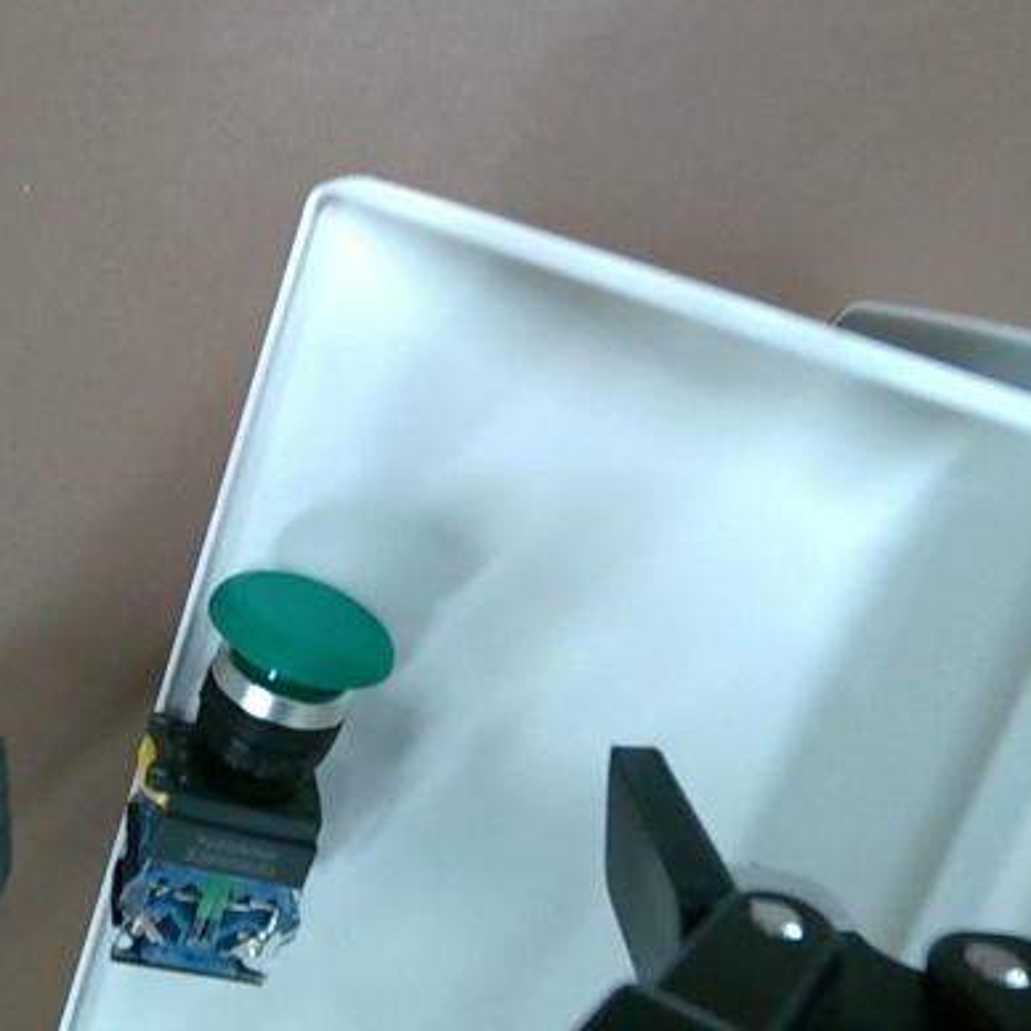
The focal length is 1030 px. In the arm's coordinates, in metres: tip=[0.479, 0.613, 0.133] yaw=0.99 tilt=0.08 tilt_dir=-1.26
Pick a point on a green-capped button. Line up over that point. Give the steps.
Green-capped button: pixel (298, 631)
Going straight down, the gripper lands at: (335, 673)
Error right in the picture ≈ -0.008 m
Error up in the picture ≈ 0.007 m
Picture right, in the arm's axes = (cos(yaw), sin(yaw)) = (cos(0.99), sin(0.99)) = (0.549, 0.836)
Picture up, in the arm's axes = (-sin(yaw), cos(yaw)) = (-0.836, 0.549)
Move = error right × picture right + error up × picture up = -0.008 × (0.549, 0.836) + 0.007 × (-0.836, 0.549) = (-0.010, -0.003) m
Target = tip + move = (0.479, 0.613) + (-0.010, -0.003) = (0.469, 0.610) m
Distance to move = √((-0.010)² + (-0.003)²) = 0.010 m
Lined up before the move (within 0.02 m)? 0.010 < 0.02, so yes
